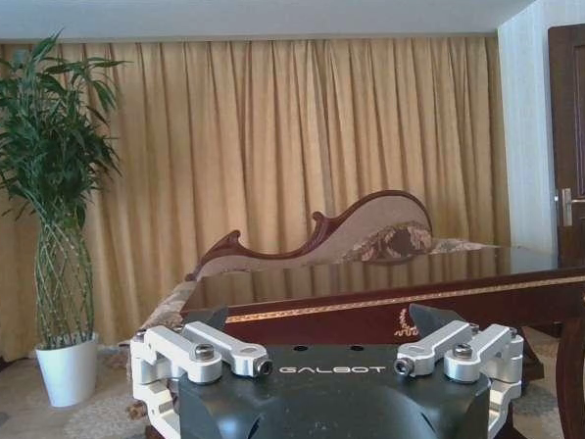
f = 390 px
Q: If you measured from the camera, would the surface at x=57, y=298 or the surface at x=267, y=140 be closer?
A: the surface at x=57, y=298
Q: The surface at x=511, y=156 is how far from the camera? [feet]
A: 9.5 feet
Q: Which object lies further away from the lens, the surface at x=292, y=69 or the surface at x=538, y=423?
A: the surface at x=292, y=69
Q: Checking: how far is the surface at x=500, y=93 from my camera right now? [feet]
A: 10.9 feet
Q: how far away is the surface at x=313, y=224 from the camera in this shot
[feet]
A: 10.2 feet
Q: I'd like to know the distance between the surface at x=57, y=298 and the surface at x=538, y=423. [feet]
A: 8.7 feet
